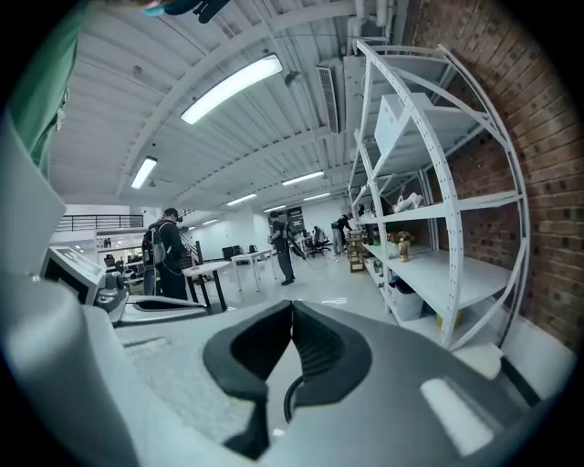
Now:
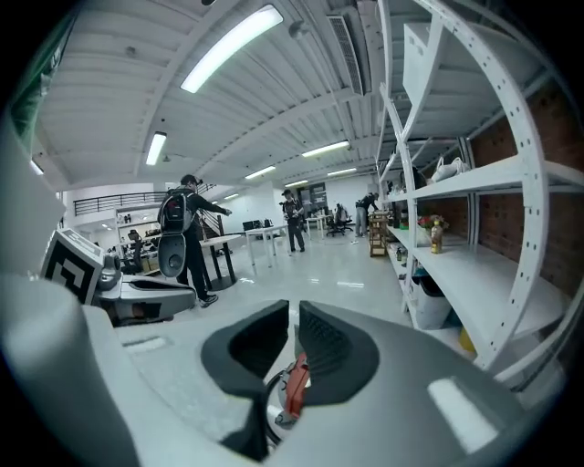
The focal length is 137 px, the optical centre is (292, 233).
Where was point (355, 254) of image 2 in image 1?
[336, 271]
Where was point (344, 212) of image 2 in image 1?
[322, 234]
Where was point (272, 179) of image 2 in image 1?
[251, 205]
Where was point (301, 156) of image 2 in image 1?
[280, 184]
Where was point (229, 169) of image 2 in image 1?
[211, 195]
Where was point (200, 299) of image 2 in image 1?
hidden
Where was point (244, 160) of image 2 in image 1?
[226, 187]
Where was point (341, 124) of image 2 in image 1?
[317, 156]
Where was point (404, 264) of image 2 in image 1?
[381, 275]
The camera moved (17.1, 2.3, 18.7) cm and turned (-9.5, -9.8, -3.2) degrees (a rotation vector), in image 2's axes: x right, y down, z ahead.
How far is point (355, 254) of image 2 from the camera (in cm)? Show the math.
In image 1: (336, 271)
Lens distortion: small
Corrected for the turn = (336, 271) rotated by (9.5, 9.8, 3.2) degrees = (360, 252)
Shift in x = 360 − 355 = 5 px, too small to triangulate
Depth ≈ 265.5 cm
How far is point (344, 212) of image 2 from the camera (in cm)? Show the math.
In image 1: (322, 234)
Lens distortion: small
Corrected for the turn = (322, 234) rotated by (9.5, 9.8, 3.2) degrees = (349, 213)
Shift in x = 349 − 344 = 5 px, too small to triangulate
Depth ≈ 480.0 cm
